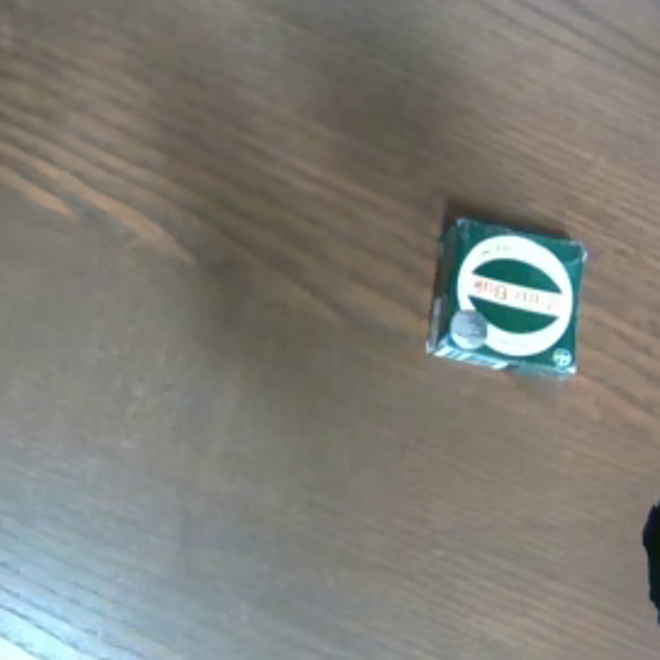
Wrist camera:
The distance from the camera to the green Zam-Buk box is 37cm.
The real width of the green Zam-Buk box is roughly 7cm.
